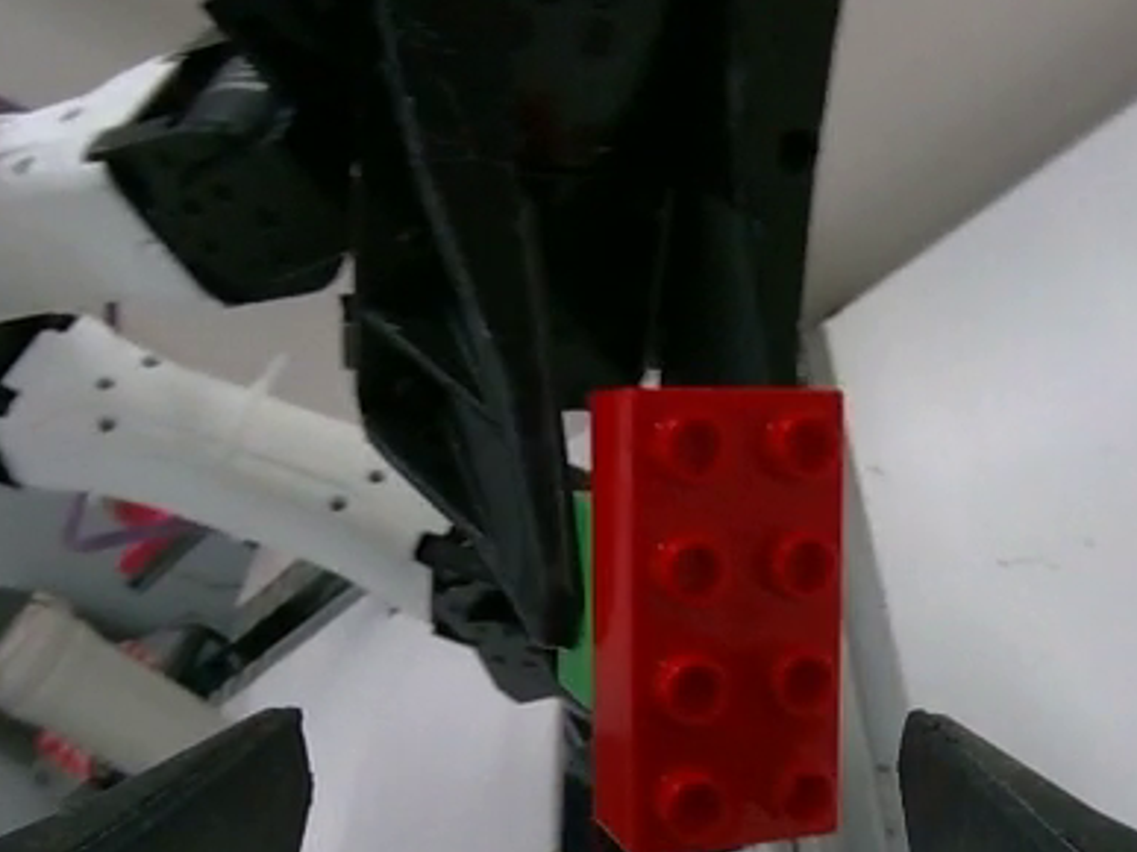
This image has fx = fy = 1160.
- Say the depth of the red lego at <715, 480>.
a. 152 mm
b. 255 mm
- a.
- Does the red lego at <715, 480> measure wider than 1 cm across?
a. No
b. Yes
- b.
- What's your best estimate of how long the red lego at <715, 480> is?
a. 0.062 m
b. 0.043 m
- a.
